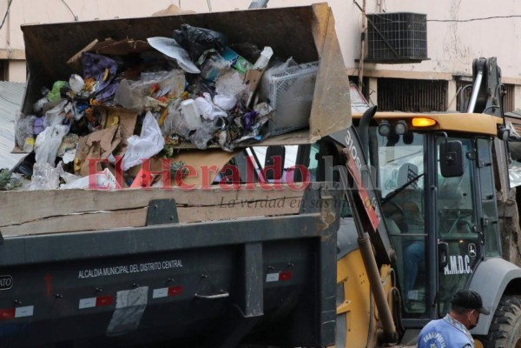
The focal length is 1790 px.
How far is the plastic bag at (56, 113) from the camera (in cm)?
1075.0
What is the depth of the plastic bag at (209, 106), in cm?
1013.3
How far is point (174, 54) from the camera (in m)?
10.250
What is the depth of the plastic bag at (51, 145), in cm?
1037.1
